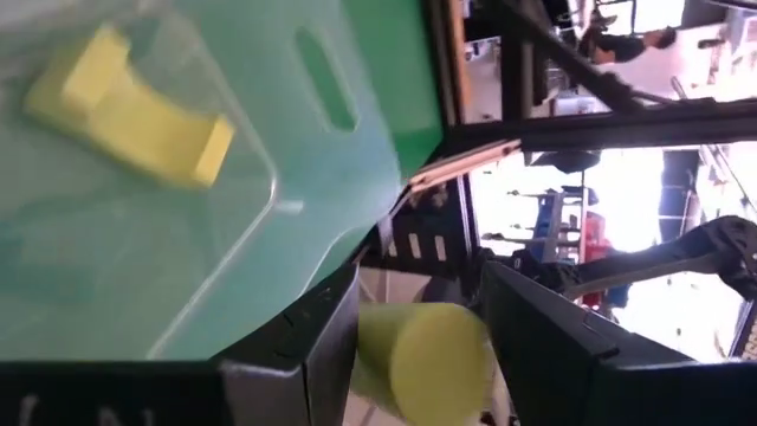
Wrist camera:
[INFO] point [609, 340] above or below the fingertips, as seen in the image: below
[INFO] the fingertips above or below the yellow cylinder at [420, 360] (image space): above
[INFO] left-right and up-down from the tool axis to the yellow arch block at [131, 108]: left: 10.9cm, up: 4.4cm
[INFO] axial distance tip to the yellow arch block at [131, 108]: 5.9cm
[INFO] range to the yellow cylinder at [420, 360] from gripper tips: 3.3cm
